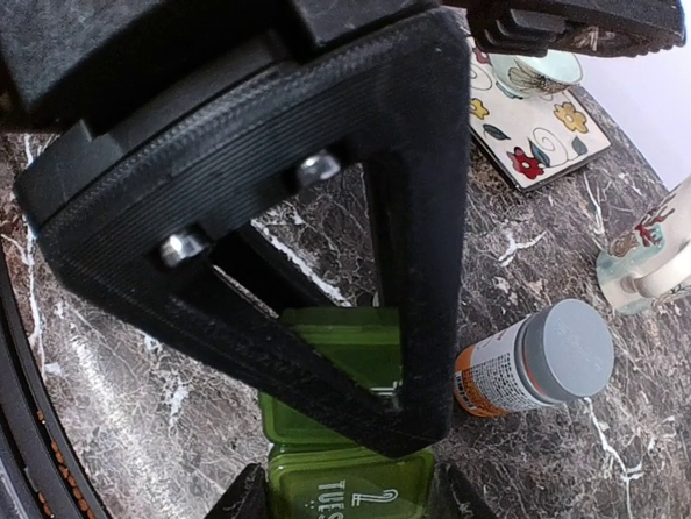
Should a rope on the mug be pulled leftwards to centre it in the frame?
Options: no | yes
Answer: yes
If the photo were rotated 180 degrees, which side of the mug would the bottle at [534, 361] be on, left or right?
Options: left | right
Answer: right
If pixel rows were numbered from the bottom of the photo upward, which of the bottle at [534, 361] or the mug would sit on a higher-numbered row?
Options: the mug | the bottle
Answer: the mug
